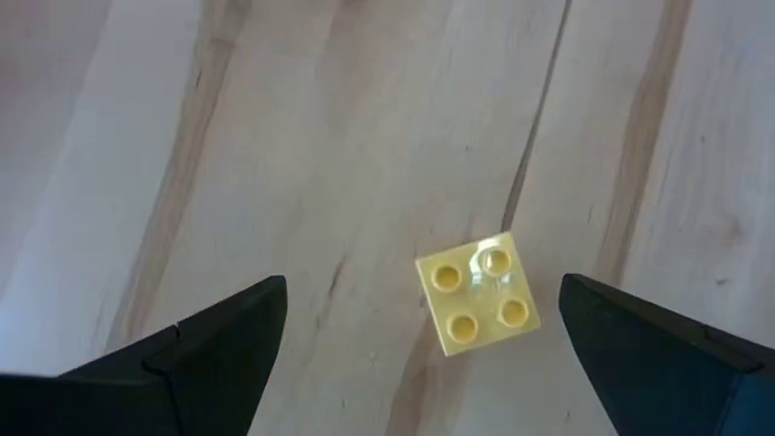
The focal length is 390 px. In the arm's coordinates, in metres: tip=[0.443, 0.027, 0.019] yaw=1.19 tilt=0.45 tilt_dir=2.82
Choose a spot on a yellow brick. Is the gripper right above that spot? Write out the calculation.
Yellow brick: at (472, 274)
Where the gripper would land: (424, 286)
Gap right in the picture ≈ 0.015 m
Gap up in the picture ≈ 0.003 m
Picture right, in the arm's axes = (cos(yaw), sin(yaw)) = (cos(1.19), sin(1.19)) = (0.372, 0.928)
Picture up, in the arm's axes = (-sin(yaw), cos(yaw)) = (-0.928, 0.372)
Move = gap right × picture right + gap up × picture up = 0.015 × (0.372, 0.928) + 0.003 × (-0.928, 0.372) = (0.003, 0.015) m
Goal = tip + move = (0.443, 0.027) + (0.003, 0.015) = (0.446, 0.042) m
Length of the move = √(0.003² + 0.015²) = 0.015 m
Lined up (within 0.02 m)? 0.015 < 0.02, so yes
